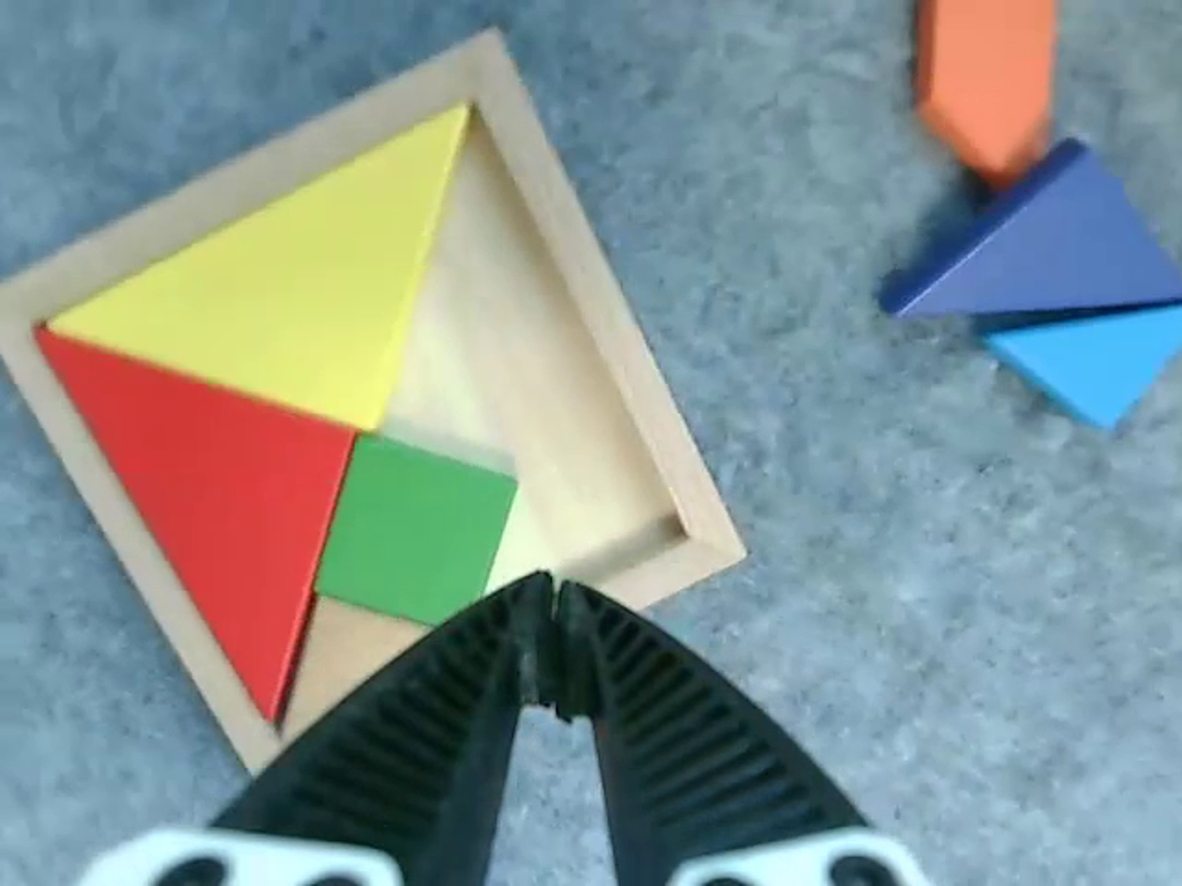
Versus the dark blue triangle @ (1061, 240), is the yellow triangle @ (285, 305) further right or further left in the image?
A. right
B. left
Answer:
B.
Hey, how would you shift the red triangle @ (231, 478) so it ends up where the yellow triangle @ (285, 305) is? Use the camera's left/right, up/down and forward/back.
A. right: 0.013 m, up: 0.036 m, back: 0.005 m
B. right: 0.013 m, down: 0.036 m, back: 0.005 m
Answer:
A.
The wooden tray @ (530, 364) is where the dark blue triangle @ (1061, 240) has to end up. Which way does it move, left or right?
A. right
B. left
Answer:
B.
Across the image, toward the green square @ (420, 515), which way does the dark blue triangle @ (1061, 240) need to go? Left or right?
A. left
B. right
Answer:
A.
